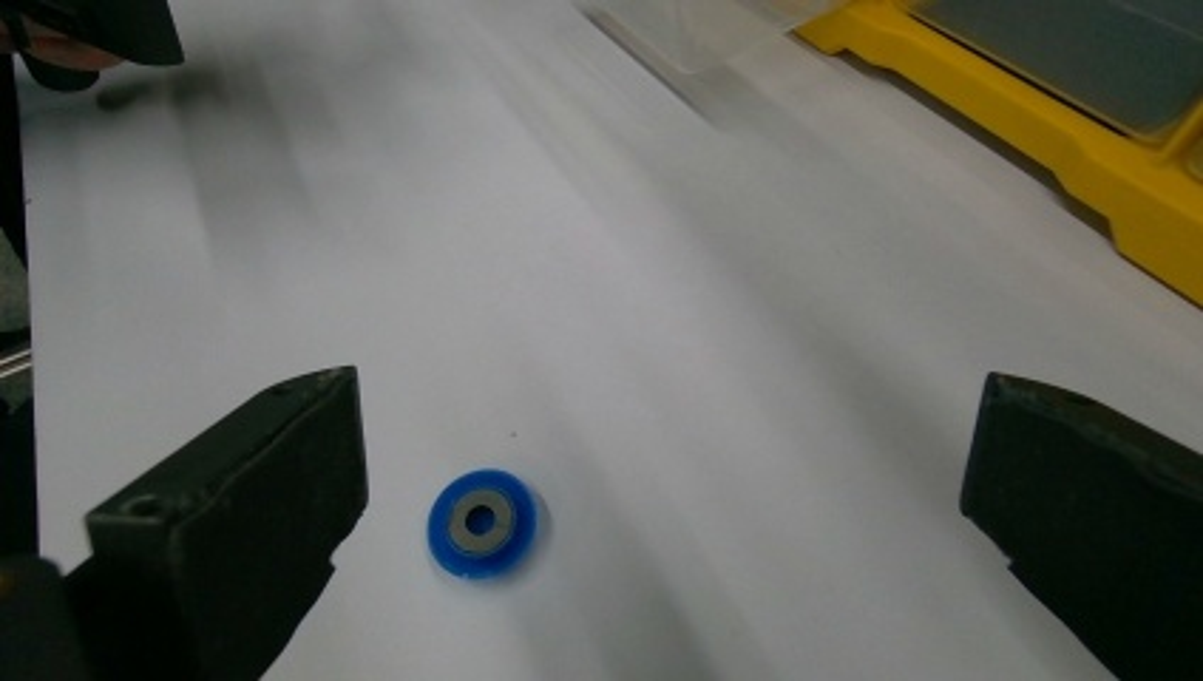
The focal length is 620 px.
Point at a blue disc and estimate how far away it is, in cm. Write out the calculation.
Position in the image: (483, 526)
Endpoints: (429, 523), (534, 523)
Size in the image = 534 - 429 = 105 px
Real size ≈ 2.9 cm
Distance from the camera = focal length × real size / size in the image = 620 × 2.9 / 105 = 17.1 cm
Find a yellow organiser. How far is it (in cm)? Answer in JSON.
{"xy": [1071, 75], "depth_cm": 20.5}
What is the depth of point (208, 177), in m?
0.270
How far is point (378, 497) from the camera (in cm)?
18.0
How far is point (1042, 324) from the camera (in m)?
0.191
